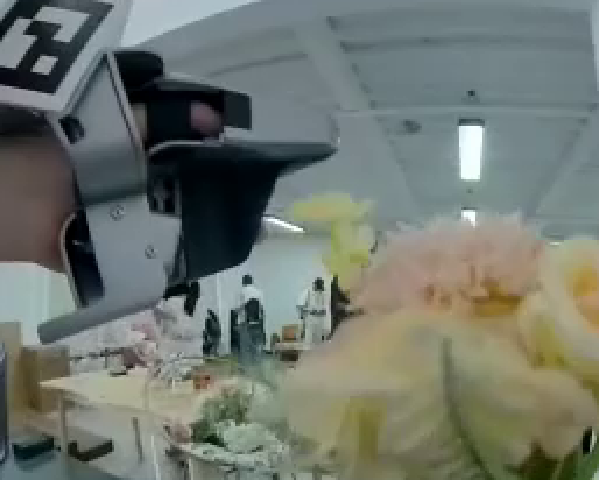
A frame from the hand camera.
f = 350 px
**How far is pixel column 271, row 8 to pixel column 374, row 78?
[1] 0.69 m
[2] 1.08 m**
[2]

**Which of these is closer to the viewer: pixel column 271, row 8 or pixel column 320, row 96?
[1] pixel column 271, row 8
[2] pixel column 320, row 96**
[1]

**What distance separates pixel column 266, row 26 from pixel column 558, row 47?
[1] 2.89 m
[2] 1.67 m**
[2]

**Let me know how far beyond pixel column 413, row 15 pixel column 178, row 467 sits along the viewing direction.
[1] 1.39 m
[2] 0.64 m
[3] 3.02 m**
[2]

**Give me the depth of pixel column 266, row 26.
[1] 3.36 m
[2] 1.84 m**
[2]

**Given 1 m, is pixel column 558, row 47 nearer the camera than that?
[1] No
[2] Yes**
[1]

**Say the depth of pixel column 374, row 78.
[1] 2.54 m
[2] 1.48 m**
[1]

